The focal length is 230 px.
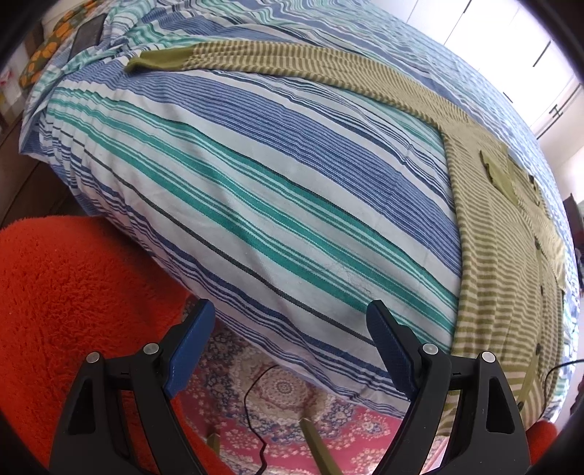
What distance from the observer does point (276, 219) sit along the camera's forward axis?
12.2 cm

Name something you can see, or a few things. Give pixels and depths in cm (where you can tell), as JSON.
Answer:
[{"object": "black cable", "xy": [246, 403]}, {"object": "orange shaggy rug", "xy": [73, 292]}, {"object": "patterned red carpet", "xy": [292, 413], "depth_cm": 46.3}, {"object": "cardigan", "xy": [511, 274]}]

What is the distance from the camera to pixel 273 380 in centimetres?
48.9

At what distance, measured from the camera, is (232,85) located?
162mm

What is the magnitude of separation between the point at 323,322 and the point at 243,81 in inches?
8.24

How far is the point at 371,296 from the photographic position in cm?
11.9

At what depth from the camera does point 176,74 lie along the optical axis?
163 millimetres

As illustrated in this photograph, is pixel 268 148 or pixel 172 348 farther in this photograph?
pixel 268 148

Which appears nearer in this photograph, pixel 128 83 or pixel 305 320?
pixel 305 320

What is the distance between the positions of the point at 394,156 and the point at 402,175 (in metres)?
0.021

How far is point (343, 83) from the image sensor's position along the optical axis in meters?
0.193

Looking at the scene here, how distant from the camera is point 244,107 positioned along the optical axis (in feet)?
0.483

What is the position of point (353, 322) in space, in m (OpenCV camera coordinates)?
(0.036, 0.045, 0.117)

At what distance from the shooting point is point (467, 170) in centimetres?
19.3

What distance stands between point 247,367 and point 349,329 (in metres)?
0.477

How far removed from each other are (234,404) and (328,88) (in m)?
0.650

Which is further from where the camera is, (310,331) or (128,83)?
(128,83)

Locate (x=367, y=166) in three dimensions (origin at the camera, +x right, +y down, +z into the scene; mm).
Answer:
(55, -54, 148)
